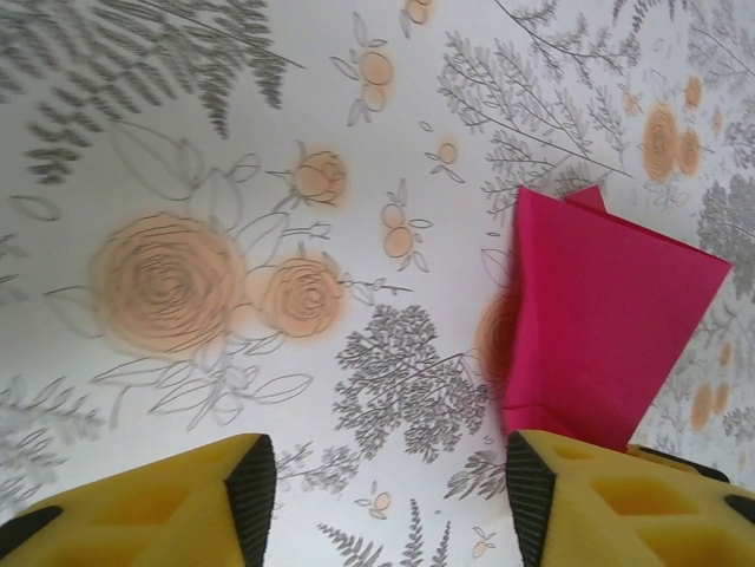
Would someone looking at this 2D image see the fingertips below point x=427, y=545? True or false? False
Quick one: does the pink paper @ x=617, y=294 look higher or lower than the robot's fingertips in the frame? Higher
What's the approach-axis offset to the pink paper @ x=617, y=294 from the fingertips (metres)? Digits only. 0.109
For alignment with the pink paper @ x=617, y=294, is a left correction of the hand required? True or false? False
